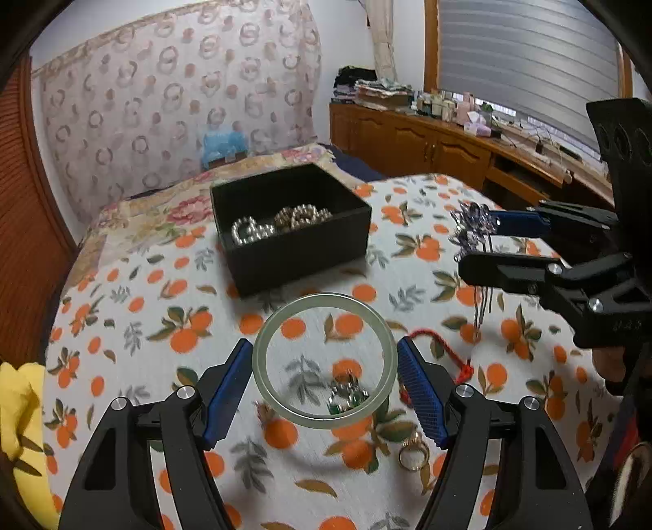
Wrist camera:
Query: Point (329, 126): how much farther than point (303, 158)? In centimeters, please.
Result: 76 cm
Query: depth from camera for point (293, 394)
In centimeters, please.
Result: 15 cm
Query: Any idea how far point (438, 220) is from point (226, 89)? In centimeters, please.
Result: 197 cm
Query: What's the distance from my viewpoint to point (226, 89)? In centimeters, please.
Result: 141 cm
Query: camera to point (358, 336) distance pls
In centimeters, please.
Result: 19 cm
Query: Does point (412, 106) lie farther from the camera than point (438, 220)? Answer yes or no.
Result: yes
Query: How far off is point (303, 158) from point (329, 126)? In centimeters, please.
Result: 107 cm
